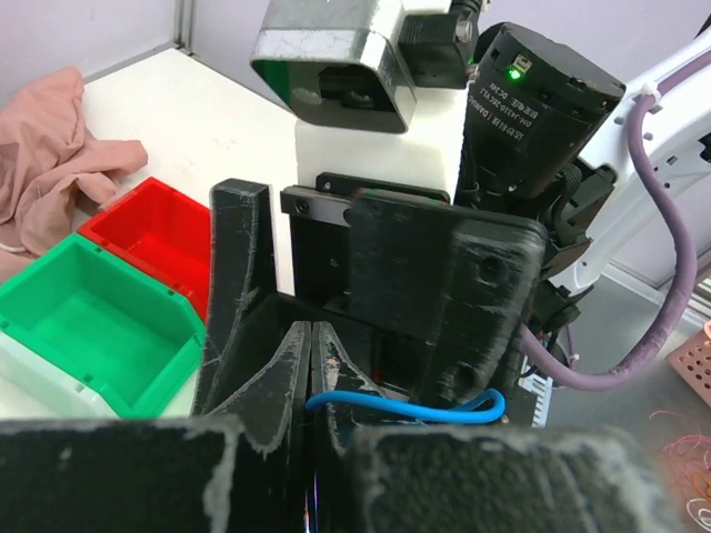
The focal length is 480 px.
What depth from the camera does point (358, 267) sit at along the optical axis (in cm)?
16.5

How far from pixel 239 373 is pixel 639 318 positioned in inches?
31.90

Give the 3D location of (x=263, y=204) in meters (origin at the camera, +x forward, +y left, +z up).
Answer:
(0.166, 0.032, 0.022)

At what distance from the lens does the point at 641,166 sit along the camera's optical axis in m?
0.293

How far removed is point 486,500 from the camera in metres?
0.031

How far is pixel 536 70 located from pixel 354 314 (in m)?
0.115

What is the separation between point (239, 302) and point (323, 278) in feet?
0.131

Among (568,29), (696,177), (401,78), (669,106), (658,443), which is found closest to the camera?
(401,78)

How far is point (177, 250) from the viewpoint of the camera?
1.925 feet

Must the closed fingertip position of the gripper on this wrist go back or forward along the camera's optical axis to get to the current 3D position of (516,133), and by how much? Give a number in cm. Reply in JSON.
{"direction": "forward", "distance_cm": 5.1}

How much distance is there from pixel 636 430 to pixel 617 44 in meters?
0.521

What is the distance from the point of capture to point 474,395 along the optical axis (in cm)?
14.1

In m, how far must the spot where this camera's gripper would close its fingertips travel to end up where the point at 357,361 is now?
0.040

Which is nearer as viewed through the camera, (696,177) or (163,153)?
(696,177)

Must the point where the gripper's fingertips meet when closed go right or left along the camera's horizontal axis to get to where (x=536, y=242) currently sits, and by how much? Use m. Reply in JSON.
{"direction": "right", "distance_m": 0.061}

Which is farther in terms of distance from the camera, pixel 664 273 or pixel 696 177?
pixel 664 273

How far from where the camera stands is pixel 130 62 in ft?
2.749

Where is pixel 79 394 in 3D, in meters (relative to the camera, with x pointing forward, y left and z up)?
(0.372, 0.225, -0.105)

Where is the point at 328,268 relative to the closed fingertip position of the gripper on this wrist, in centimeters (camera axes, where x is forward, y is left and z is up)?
(4.3, -0.3, 1.8)

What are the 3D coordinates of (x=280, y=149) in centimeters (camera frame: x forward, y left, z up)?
(79.1, 12.6, 19.5)

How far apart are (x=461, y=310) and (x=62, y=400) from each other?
0.393 m

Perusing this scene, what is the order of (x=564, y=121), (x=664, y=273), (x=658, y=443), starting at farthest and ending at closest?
(x=664, y=273)
(x=658, y=443)
(x=564, y=121)

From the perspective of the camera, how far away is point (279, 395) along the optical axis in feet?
0.279

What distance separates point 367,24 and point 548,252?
19.8cm

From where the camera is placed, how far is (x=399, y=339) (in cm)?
17.9

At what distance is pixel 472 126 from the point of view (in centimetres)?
20.7
